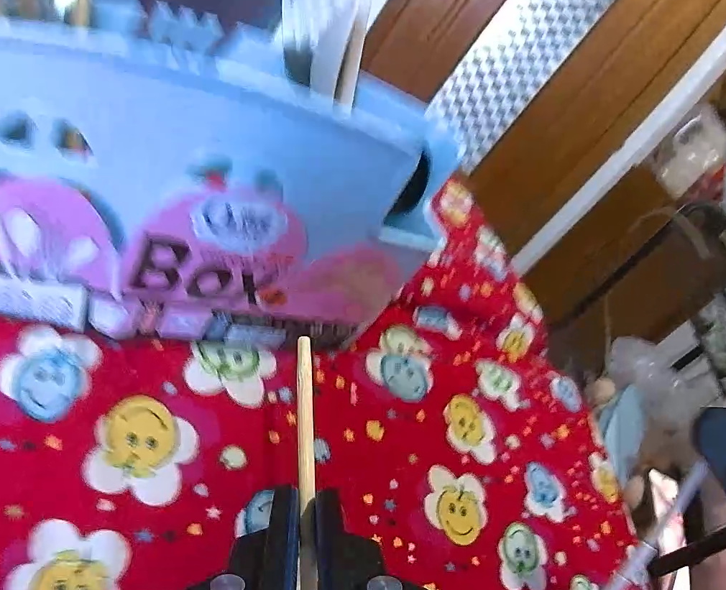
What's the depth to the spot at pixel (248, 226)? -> 13.8 cm
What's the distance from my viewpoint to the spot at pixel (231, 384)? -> 16.5 cm
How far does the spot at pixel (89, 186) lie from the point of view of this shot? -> 10.9 cm
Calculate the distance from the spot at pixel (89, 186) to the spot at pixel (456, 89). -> 145.7 cm
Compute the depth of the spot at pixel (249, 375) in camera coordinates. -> 17.2 cm
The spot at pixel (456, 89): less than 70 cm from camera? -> no
